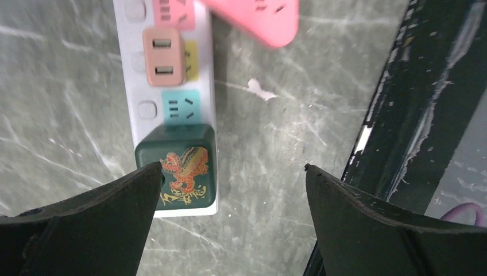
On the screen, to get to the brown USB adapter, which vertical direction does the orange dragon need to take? Up.
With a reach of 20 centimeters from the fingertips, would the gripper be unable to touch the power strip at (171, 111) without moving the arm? Nope.
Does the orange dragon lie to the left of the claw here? Yep.
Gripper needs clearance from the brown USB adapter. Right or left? Right.
